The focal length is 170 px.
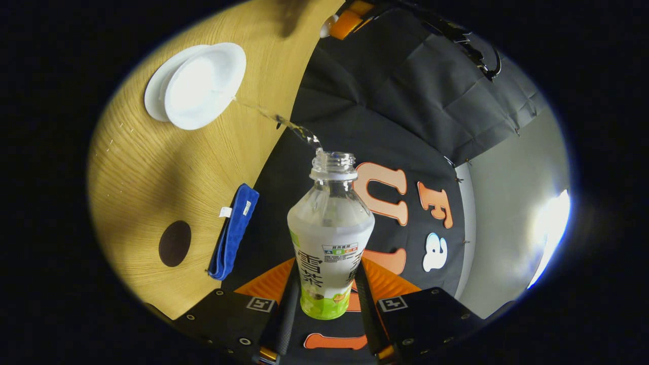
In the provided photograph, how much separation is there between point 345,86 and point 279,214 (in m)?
0.779

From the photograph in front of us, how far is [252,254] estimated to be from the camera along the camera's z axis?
1.461 feet

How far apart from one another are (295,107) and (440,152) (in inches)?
43.41

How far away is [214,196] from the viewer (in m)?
0.320

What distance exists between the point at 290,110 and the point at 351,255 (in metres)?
0.698

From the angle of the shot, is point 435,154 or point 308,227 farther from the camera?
point 435,154

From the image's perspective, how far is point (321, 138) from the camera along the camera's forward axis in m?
0.690

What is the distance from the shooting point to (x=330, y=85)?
0.712m

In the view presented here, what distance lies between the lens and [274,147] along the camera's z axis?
636 millimetres

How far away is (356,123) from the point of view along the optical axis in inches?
28.66

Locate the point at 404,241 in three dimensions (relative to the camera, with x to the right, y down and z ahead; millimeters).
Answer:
(327, 258, 588)

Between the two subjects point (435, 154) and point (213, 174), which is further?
point (435, 154)

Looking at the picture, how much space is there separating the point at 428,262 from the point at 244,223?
827mm

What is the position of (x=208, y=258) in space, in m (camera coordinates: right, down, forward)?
(-0.328, 0.226, 0.326)

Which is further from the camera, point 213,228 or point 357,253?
point 213,228

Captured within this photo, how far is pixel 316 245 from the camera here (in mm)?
81

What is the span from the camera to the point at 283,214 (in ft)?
1.745

